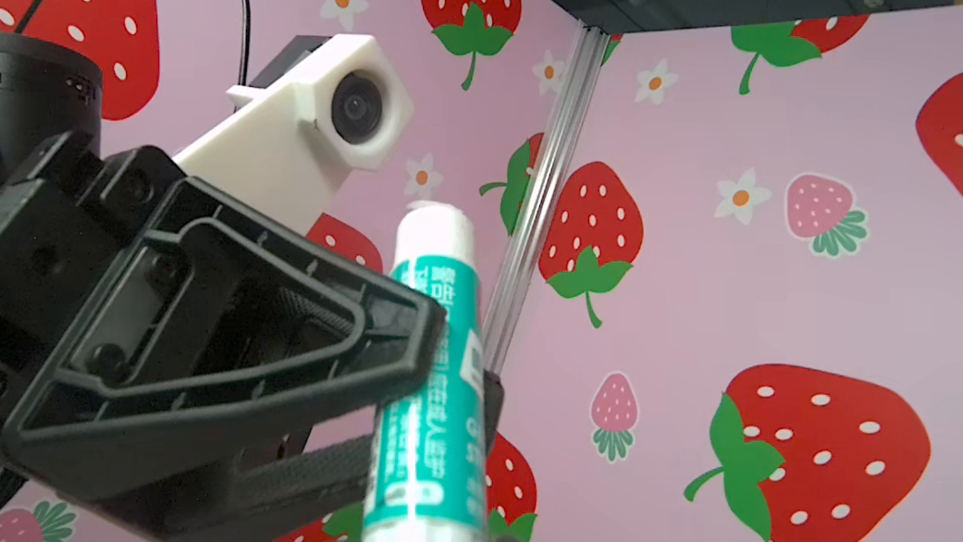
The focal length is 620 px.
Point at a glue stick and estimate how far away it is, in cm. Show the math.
Location: (426, 474)
Opposite edges: (376, 428), (483, 428)
Size in pixels = 483 − 376 = 107 px
Actual size ≈ 1.8 cm
Depth = focal length × actual size / size in pixels = 620 × 1.8 / 107 = 10.4 cm
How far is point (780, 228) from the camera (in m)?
0.640
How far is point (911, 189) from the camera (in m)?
0.560
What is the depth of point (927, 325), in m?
0.523
